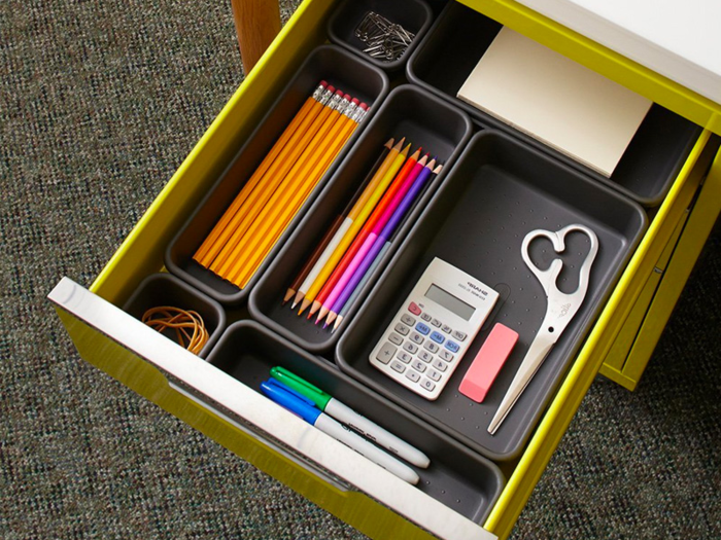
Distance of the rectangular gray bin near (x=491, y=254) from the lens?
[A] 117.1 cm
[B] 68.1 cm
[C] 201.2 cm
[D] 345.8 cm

[A] 117.1 cm

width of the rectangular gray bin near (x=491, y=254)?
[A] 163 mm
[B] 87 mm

[A] 163 mm

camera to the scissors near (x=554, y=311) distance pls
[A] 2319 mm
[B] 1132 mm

[B] 1132 mm

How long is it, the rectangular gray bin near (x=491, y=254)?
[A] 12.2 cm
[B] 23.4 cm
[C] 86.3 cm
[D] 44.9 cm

[B] 23.4 cm

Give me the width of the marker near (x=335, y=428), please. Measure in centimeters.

1.0 cm.

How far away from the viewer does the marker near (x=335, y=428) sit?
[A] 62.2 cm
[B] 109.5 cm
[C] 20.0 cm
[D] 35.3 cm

[B] 109.5 cm

